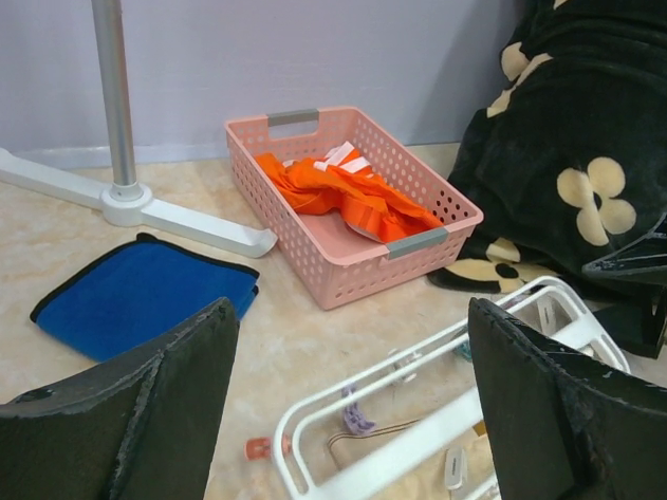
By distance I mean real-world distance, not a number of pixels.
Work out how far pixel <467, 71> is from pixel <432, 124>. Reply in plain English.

Roughly 10.7 cm.

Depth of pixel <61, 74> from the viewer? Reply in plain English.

Depth: 56.5 cm.

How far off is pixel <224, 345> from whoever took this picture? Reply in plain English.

That's 13.5 cm.

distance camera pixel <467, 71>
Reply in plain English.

It's about 78.4 cm away.

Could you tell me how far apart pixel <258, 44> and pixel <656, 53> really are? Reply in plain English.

About 49.4 cm apart.

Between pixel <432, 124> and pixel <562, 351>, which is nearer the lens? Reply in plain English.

The closer one is pixel <562, 351>.

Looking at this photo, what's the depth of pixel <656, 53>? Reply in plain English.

50.6 cm, roughly.

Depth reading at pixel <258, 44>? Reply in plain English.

Close to 62.8 cm.

